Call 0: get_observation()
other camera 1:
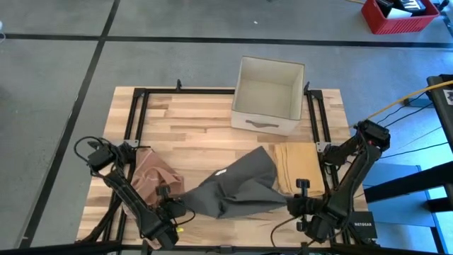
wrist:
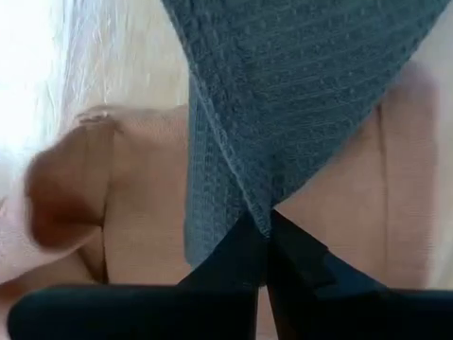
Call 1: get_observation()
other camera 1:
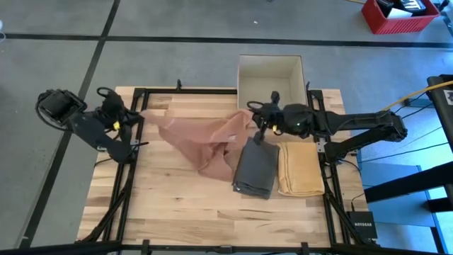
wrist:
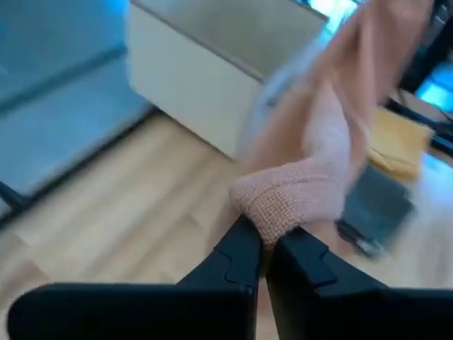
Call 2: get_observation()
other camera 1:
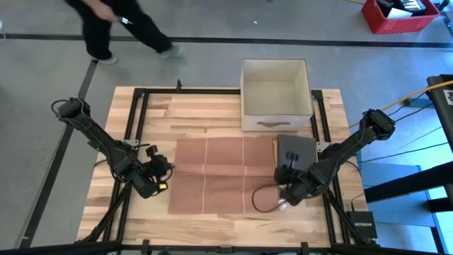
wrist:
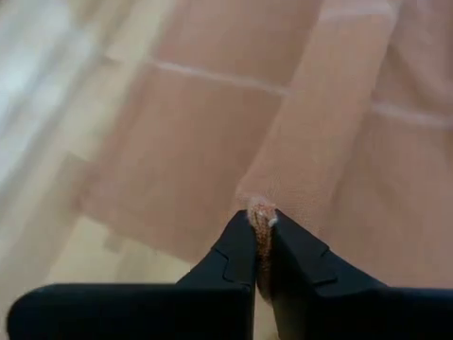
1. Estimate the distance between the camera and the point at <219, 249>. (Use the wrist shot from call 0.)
74 mm
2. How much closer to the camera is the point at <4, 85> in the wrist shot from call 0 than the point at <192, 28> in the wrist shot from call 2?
79 mm
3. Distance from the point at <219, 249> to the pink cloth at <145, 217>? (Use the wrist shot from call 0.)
93 mm
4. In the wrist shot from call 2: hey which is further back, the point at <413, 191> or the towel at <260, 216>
The point at <413, 191>
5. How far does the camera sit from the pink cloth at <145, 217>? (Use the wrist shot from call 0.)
157 mm
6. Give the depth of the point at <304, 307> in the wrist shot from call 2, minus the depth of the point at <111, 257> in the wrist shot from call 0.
-103 mm
